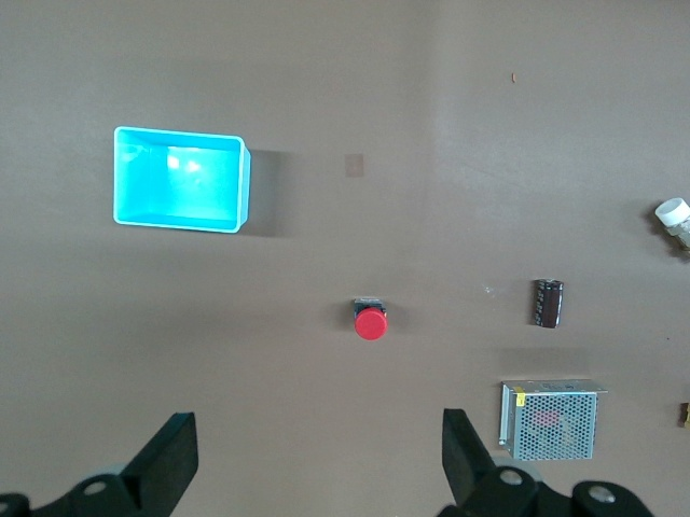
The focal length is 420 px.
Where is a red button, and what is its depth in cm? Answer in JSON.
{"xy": [370, 322], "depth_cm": 49.3}
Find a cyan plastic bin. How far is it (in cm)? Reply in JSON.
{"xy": [178, 180], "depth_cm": 53.9}
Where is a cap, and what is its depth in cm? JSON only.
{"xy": [672, 212], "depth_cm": 53.0}
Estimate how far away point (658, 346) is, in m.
0.584
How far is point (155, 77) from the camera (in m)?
0.520
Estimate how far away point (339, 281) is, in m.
0.562
